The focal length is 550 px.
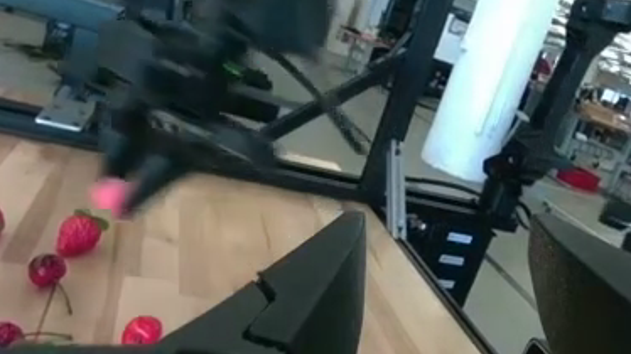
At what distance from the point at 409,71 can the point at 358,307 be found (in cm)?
69.7

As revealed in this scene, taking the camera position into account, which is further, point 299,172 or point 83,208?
point 299,172

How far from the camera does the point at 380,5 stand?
4182 millimetres

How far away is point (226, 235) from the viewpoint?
0.602 meters

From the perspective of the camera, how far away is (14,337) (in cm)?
37.0

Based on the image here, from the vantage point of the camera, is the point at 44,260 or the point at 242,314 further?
the point at 44,260

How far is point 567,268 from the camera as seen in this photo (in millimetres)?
82

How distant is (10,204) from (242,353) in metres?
0.550

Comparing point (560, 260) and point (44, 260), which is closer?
point (560, 260)

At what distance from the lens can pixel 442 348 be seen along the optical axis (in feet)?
1.724

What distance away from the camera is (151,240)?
551 mm

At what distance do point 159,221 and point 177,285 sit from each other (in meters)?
0.116

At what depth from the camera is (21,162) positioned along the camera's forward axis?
62.3 cm

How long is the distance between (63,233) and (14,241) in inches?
1.45

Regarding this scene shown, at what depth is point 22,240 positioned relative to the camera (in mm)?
492

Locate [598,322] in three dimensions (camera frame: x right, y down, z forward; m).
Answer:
(0.040, 0.021, 0.073)

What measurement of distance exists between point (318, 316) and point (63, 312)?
0.402 m

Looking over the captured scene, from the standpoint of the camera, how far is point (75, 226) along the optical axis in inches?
19.44

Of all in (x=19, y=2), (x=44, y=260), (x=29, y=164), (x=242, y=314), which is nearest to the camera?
(x=242, y=314)

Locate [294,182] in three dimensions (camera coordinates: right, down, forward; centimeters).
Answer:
(-2.7, 0.8, 79.9)

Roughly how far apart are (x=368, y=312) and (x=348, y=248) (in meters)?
0.476

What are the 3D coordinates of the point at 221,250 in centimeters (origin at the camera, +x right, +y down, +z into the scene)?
(-9.0, 7.2, 57.2)

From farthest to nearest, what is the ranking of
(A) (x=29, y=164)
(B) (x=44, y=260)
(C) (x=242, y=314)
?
(A) (x=29, y=164) > (B) (x=44, y=260) > (C) (x=242, y=314)
